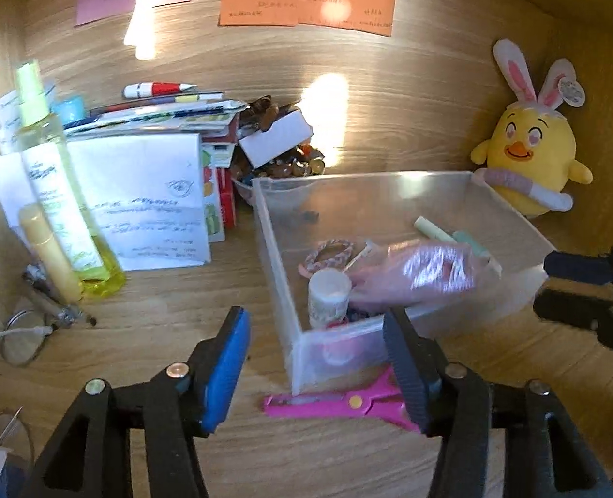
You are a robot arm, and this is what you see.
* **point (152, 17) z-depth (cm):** 21.7
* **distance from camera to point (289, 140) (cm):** 28.9
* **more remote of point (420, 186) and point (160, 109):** point (420, 186)
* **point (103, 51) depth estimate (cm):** 22.2
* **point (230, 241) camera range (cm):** 30.7
